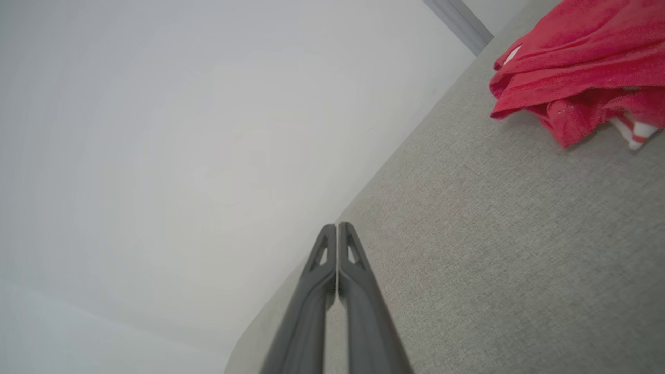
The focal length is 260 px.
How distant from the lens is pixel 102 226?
62.3cm

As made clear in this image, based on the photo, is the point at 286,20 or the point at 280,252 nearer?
the point at 286,20

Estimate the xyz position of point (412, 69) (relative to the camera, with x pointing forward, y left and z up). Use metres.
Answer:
(0.536, -0.171, 0.250)

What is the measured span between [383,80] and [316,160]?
0.231m

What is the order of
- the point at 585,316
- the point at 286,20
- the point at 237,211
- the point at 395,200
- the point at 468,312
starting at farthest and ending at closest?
the point at 237,211 → the point at 286,20 → the point at 395,200 → the point at 468,312 → the point at 585,316

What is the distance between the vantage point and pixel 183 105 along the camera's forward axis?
54.7 centimetres

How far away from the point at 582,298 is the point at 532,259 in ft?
0.110

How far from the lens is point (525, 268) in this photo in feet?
0.540

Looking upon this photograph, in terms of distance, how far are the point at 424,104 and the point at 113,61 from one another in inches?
25.59

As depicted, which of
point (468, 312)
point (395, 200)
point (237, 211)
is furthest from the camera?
point (237, 211)

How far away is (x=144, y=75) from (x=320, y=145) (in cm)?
39.2

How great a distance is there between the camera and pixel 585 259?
140 millimetres

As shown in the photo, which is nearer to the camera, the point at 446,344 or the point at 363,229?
the point at 446,344

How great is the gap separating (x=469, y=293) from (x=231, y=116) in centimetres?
55.0

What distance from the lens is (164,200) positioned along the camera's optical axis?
0.608 meters

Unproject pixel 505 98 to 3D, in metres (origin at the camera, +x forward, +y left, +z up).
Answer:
(0.209, -0.145, 0.074)

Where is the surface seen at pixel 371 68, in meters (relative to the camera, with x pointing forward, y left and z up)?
(0.538, -0.085, 0.253)

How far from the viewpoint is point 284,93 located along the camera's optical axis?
0.552 metres

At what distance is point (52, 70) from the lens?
18.35 inches

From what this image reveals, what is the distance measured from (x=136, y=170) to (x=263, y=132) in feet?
0.993

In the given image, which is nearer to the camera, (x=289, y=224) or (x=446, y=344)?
(x=446, y=344)

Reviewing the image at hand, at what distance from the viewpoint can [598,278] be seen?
13.2 cm

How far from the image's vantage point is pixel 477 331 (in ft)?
0.561
